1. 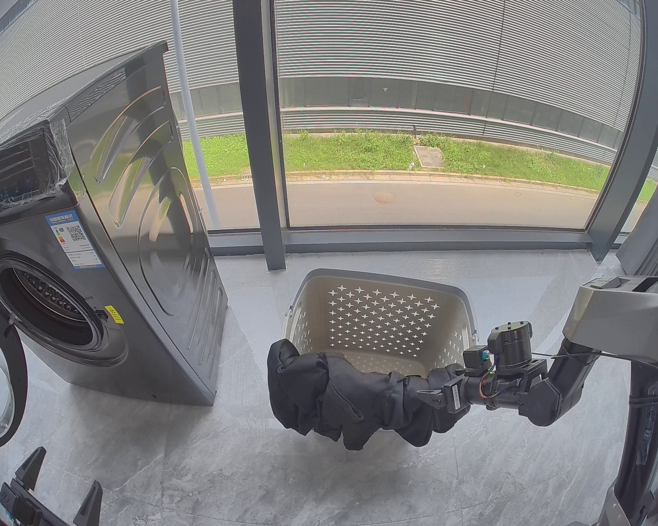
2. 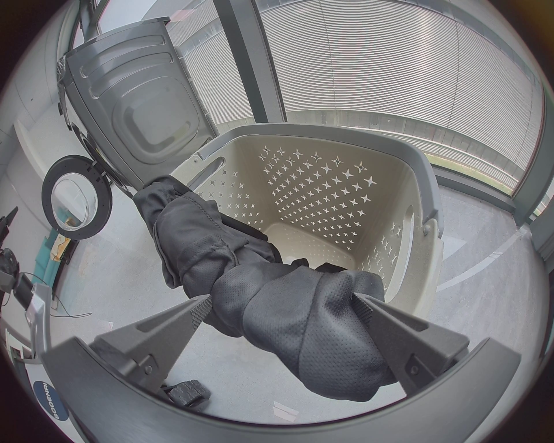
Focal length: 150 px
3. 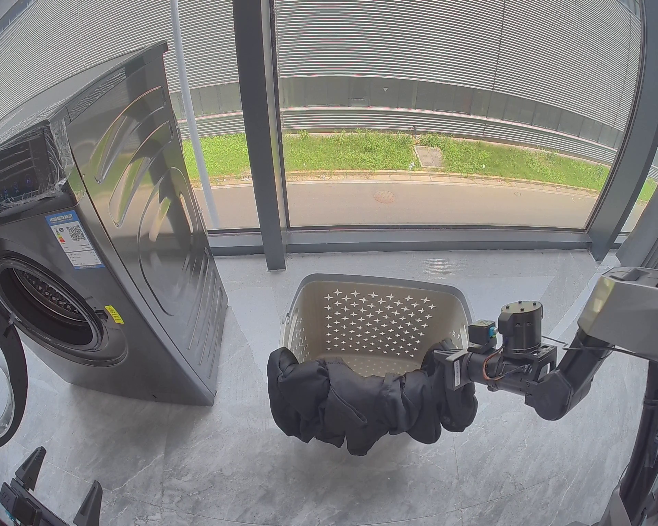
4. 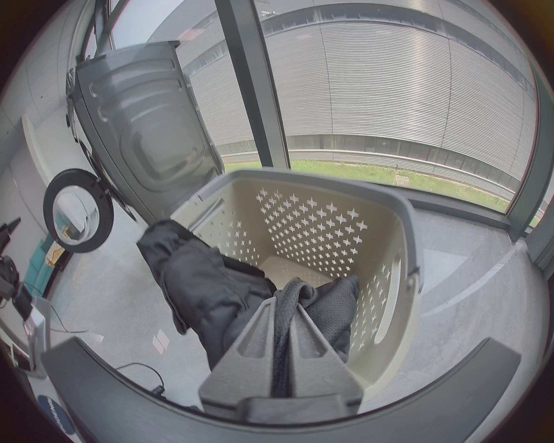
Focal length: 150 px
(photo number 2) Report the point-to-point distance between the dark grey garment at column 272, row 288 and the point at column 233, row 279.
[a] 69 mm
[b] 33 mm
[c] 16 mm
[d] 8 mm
[b]

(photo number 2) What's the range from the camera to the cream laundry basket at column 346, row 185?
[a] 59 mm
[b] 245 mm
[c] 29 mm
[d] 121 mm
[b]

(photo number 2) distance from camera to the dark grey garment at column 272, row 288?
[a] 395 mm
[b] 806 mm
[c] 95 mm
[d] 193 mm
[c]

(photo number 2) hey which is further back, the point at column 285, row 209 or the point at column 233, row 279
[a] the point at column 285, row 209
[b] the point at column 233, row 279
[a]

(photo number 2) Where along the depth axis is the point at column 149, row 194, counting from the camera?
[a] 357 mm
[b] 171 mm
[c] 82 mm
[b]

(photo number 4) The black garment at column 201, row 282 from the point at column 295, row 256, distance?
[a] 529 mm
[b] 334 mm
[b]

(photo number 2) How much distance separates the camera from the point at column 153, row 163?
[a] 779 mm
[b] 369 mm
[b]

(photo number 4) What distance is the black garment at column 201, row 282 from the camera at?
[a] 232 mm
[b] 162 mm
[b]

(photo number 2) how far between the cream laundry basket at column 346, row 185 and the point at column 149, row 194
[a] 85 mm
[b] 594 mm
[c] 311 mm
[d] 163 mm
[c]

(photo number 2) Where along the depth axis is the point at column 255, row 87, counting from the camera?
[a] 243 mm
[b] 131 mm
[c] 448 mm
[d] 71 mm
[c]

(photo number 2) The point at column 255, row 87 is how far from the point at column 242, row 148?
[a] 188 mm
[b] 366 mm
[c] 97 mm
[b]

